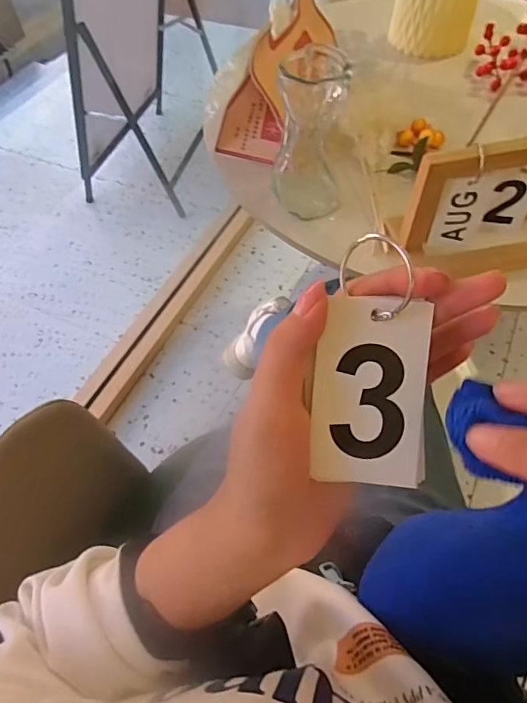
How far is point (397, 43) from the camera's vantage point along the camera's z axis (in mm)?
734

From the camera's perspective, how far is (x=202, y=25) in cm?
176.2

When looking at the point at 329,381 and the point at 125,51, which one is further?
the point at 125,51

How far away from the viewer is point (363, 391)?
199 millimetres

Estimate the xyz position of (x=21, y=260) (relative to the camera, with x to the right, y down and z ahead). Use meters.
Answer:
(-0.778, -0.293, 1.551)

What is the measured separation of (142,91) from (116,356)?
1158 millimetres

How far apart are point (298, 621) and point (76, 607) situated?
0.129 metres

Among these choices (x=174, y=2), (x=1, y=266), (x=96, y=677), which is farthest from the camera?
(x=174, y=2)

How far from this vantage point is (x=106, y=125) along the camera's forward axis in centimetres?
158.8

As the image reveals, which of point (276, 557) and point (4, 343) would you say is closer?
point (276, 557)

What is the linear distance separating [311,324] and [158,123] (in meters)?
2.132

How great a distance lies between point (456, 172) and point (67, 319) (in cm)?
121.9

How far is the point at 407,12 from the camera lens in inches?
27.75

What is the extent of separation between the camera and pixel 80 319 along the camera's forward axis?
1.389 m

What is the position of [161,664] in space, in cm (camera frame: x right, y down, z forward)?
(-5.3, 16.3, 25.2)

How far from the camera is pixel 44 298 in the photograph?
1445 millimetres

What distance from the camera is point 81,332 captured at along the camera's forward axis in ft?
4.456

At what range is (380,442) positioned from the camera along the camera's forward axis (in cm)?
20.0

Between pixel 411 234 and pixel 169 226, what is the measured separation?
4.230 ft

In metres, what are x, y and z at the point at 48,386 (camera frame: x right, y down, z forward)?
(-0.565, 0.092, 1.269)

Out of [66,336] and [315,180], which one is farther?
[66,336]

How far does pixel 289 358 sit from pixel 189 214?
1.557 meters

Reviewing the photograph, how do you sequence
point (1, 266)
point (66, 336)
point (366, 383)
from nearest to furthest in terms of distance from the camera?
point (366, 383) < point (66, 336) < point (1, 266)
